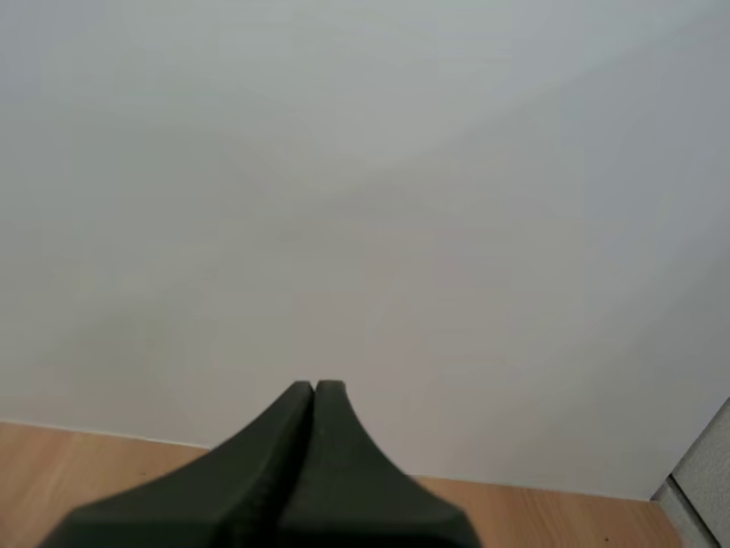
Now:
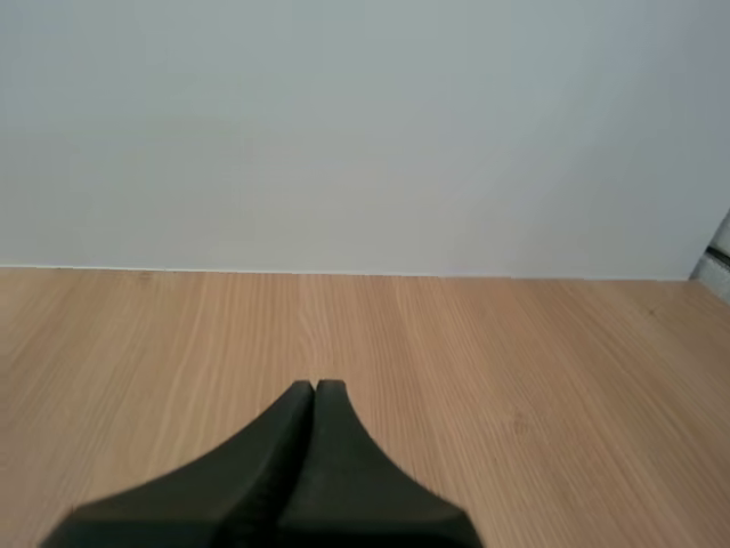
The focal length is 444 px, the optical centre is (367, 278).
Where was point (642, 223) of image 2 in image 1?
[606, 457]
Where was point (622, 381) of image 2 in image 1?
out of view
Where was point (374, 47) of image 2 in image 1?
[393, 338]
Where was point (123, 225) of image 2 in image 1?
[190, 420]
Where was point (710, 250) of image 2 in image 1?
[671, 477]
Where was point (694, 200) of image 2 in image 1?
[651, 446]
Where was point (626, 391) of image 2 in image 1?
out of view
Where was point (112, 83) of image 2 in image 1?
[202, 342]
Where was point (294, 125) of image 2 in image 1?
[328, 375]
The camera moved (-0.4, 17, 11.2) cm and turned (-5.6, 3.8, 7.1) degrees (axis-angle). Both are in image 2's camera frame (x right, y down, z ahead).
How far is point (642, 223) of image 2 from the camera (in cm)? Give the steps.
In image 1: (606, 457)
Lens distortion: small
With the camera's turn undone = (606, 457) rotated by (5.6, -3.8, -7.1) degrees = (579, 377)
Disparity in y = 377 - 223 = 154 px
Pixels from centre = 377 - 278 = 99 px
Depth = (focal length * move down - pixels from centre * move ahead) / disparity = (444 * 17 - 99 * 11.2) / 154 = (7548 - 1108.8) / 154 = 6439.2 / 154 = 41.8 cm
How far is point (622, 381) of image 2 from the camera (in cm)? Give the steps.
In image 1: out of view, so can't triangulate
Depth by eye ~ 32.5 cm
